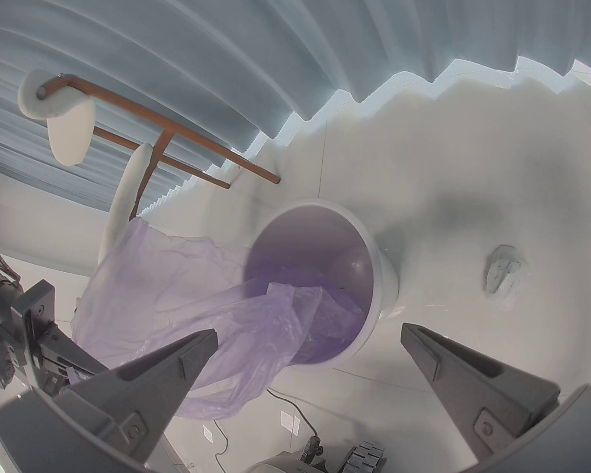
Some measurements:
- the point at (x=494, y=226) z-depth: 27cm.
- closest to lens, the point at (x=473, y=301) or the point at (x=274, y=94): The point at (x=473, y=301).
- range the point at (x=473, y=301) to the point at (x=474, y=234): 13cm.
